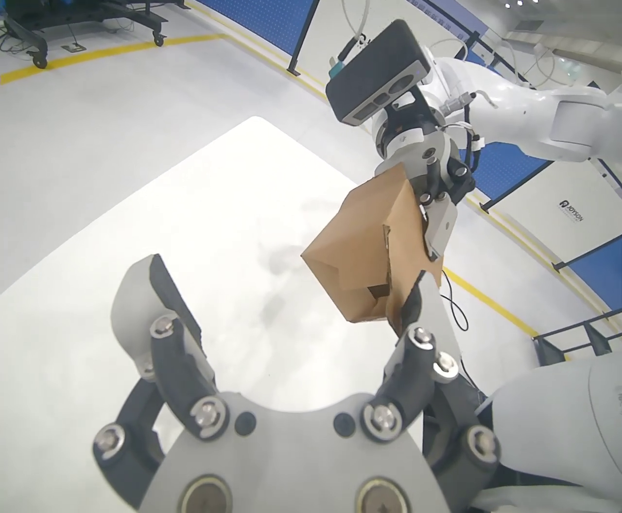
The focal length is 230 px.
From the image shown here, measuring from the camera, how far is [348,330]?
0.406 metres

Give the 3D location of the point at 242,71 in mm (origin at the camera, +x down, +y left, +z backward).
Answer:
(-1790, 516, -2121)

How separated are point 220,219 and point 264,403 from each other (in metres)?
0.291

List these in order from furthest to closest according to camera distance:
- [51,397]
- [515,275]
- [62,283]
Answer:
[515,275]
[62,283]
[51,397]

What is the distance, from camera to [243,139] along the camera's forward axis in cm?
54.7

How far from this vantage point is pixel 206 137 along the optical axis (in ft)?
4.706

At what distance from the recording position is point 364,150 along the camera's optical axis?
230.1 centimetres

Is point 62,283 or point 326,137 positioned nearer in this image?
point 62,283

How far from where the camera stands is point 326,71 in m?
2.506

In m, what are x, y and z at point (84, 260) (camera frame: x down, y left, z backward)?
(-0.001, 0.267, -0.279)

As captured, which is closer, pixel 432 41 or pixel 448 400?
pixel 448 400

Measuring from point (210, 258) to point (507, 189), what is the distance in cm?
361.5

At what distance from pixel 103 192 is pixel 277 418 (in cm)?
129.4

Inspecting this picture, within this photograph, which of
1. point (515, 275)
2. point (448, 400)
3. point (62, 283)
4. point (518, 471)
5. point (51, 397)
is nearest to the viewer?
point (448, 400)

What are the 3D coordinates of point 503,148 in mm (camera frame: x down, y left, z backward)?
(-1221, -2247, -2388)

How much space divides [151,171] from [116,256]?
1.070m

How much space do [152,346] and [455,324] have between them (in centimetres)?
185.9

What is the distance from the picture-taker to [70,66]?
1.264 m

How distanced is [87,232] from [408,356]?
392 mm

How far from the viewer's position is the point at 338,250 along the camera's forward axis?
17.0 cm

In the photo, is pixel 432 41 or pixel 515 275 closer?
pixel 432 41

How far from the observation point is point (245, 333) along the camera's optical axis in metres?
0.324

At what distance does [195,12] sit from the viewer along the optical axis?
2483mm
